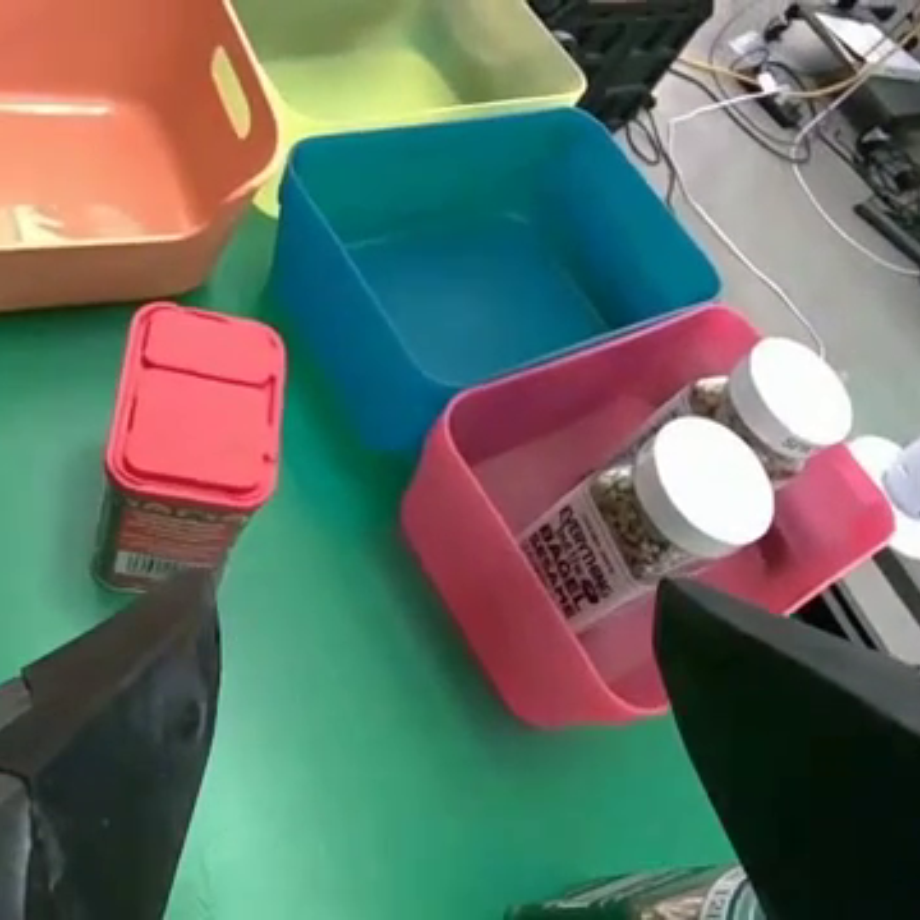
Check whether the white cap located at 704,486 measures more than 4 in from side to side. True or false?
False
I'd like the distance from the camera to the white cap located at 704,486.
Roughly 25.8 cm
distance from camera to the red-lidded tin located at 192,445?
Roughly 23.3 cm
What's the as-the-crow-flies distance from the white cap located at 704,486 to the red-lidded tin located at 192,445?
Roughly 15.6 cm
